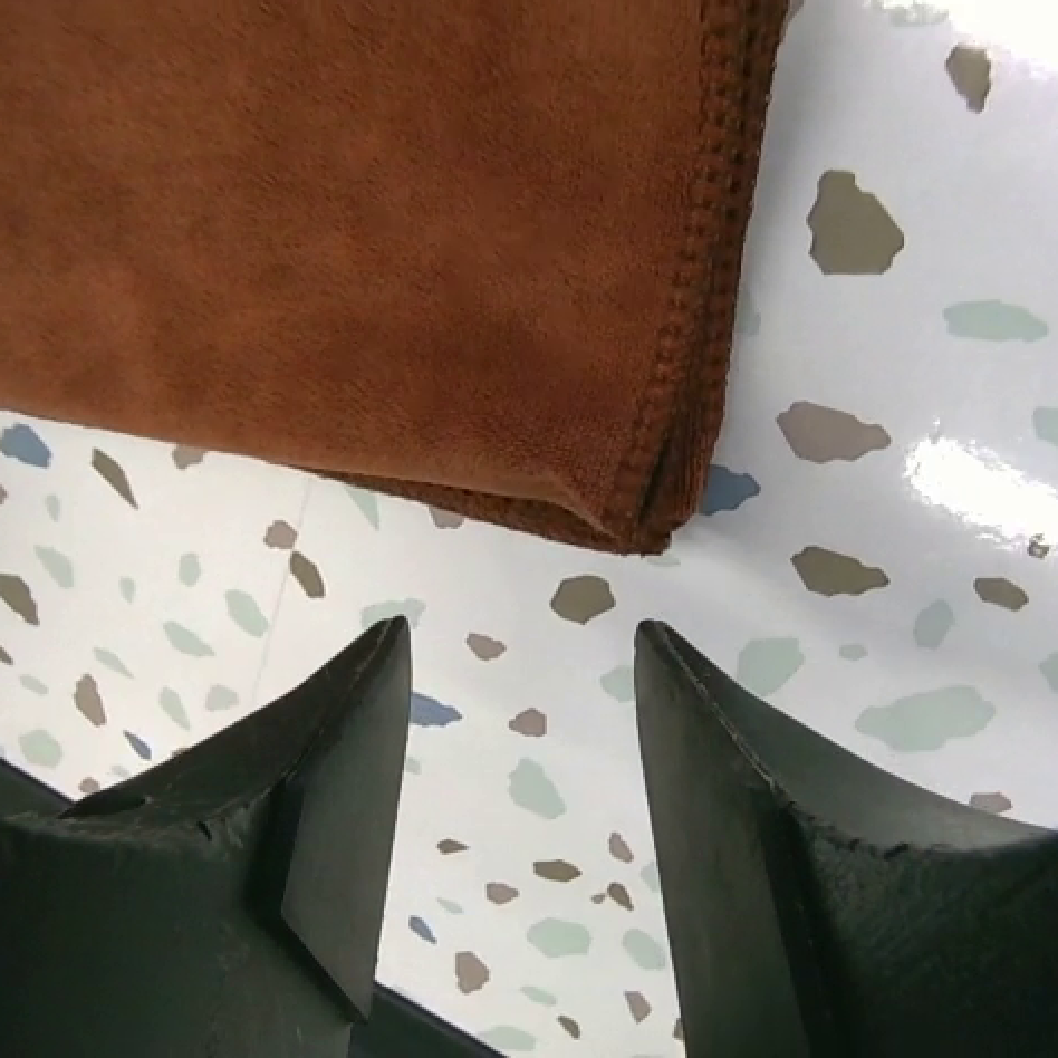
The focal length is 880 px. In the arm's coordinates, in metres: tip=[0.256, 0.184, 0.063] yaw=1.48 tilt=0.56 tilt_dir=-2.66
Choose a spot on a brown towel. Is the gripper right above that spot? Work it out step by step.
Brown towel: pixel (405, 242)
Spot straight below the gripper: (584, 547)
Error right in the image ≈ -0.039 m
Error up in the image ≈ 0.060 m
Image right, in the arm's axes = (cos(yaw), sin(yaw)) = (cos(1.48), sin(1.48)) = (0.091, 0.996)
Image up, in the arm's axes = (-sin(yaw), cos(yaw)) = (-0.996, 0.091)
Move = error right * image right + error up * image up = -0.039 * (0.091, 0.996) + 0.060 * (-0.996, 0.091) = (-0.063, -0.033) m
Target = tip + move = (0.256, 0.184) + (-0.063, -0.033) = (0.193, 0.151) m
Distance to move = sqrt((-0.063)^2 + (-0.033)^2) = 0.071 m
Lined up (within 0.02 m)? 0.071 >= 0.02, so no
